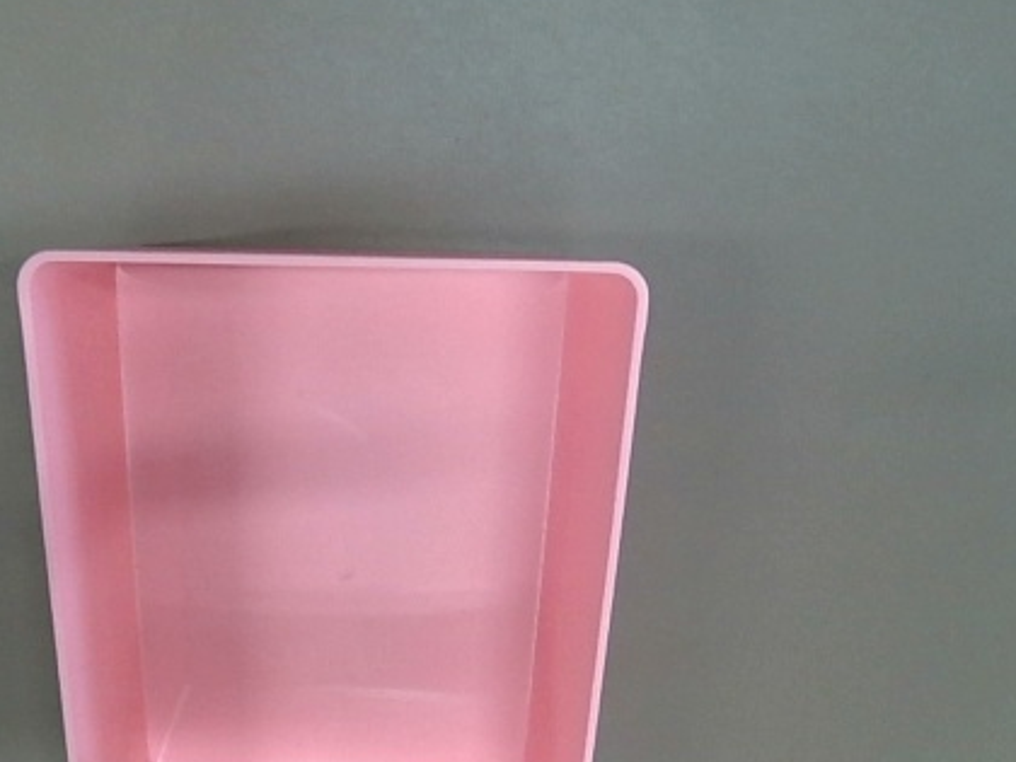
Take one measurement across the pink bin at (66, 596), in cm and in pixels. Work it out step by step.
Actual size: about 24.1 cm
Edges: (49, 583), (613, 591)
Size in pixels = sqrt((613 - 49)^2 + (591 - 583)^2) = 564 px
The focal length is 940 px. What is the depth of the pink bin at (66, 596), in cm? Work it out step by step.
Distance from the camera = focal length * actual size / size in pixels = 940 * 24.1 / 564 = 40.2 cm
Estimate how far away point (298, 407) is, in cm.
47.1
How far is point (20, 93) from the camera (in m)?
0.42
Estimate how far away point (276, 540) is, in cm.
49.7
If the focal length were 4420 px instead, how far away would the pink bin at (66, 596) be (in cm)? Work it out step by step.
Distance from the camera = focal length * actual size / size in pixels = 4420 * 24.1 / 564 = 188.9 cm
